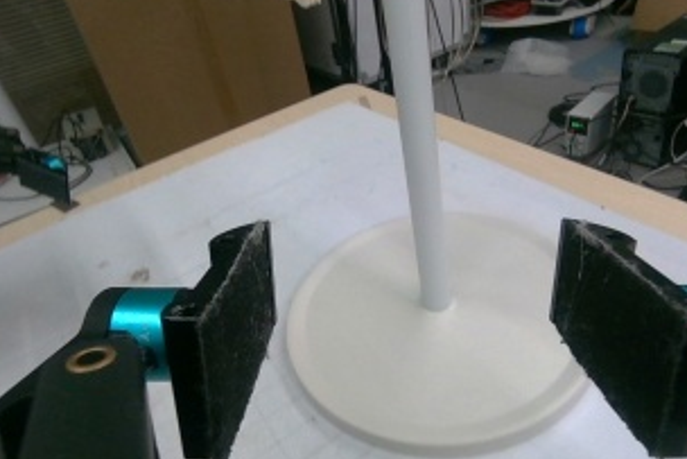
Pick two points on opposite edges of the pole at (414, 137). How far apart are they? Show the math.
Actual size ≈ 1.9 cm
Opposite edges: (401, 139), (437, 135)
Size in the image = √((437 - 401)² + (139 - 135)²) = 36 px
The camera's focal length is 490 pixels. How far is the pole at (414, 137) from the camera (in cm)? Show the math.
Depth = focal length × actual size / size in the image = 490 × 1.9 / 36 = 25.9 cm
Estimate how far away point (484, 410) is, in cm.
26.3
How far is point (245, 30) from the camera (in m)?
1.825
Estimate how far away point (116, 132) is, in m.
2.197
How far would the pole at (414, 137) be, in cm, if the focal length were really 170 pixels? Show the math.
Depth = focal length × actual size / size in the image = 170 × 1.9 / 36 = 9.0 cm
